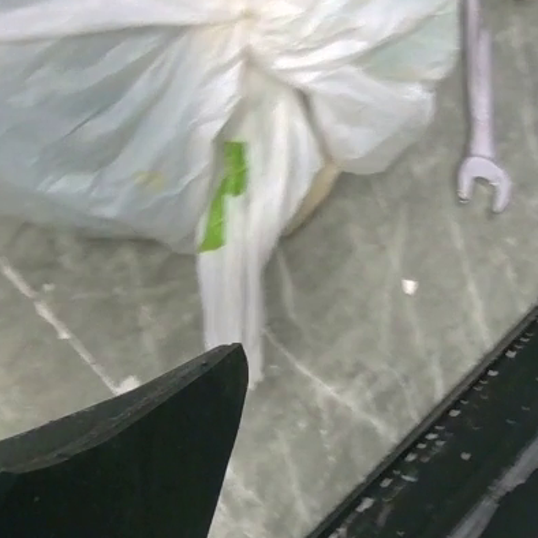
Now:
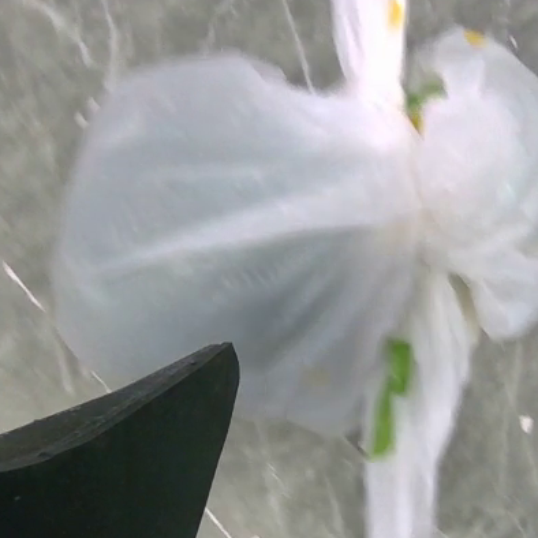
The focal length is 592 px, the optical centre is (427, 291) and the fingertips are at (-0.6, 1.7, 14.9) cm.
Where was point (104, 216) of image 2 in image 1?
out of view
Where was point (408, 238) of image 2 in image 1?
[232, 37]
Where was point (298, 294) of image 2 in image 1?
[122, 90]
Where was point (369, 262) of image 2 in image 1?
[192, 58]
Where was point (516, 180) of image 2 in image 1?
out of view
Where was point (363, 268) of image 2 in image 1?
[187, 64]
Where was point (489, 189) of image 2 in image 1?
out of view
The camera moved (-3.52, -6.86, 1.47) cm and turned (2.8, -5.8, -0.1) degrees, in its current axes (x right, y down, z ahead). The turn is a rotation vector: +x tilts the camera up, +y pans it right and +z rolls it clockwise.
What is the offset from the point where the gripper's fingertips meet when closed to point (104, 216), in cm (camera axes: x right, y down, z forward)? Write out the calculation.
In image 1: out of view, so can't triangulate
Depth ≈ 20.5 cm
Right of the camera = (x − centre x) × depth / focal length = (104 − 427) × 20.5 / 592 = -11.2 cm
Down from the camera = (y − centre y) × depth / focal length = (216 − 291) × 20.5 / 592 = -2.6 cm
Offset = (right, down, depth) − fingertips = (-11.2, -2.6, 20.5) − (-0.6, 1.7, 14.9) = (-10.6, -4.3, 5.6) cm
Between the fingers? no
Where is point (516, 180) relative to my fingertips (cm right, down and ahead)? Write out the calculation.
In image 1: out of view, so can't triangulate
Depth ≈ 22.5 cm
Right of the camera = (x − centre x) × depth / focal length = (516 − 427) × 22.5 / 592 = 3.4 cm
Down from the camera = (y − centre y) × depth / focal length = (180 − 291) × 22.5 / 592 = -4.2 cm
Offset = (right, down, depth) − fingertips = (3.4, -4.2, 22.5) − (-0.6, 1.7, 14.9) = (4.0, -5.9, 7.6) cm
Between the fingers? no
